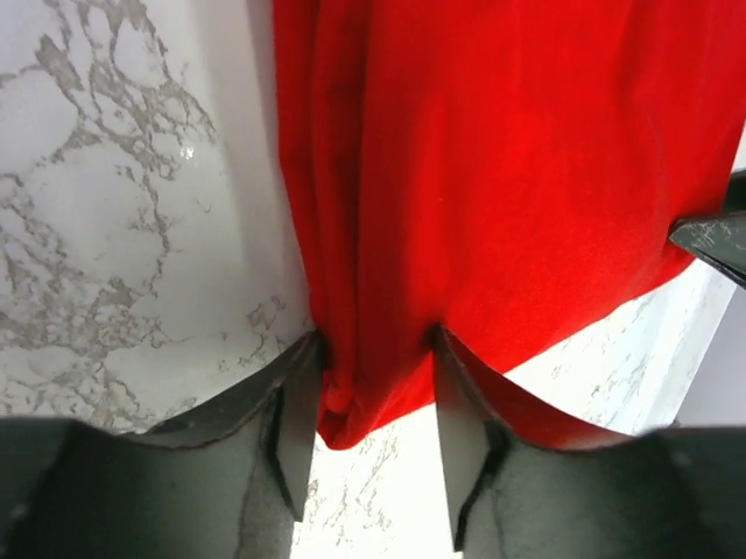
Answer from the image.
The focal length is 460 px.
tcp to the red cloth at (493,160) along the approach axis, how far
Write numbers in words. two inches
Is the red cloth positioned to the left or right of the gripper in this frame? right
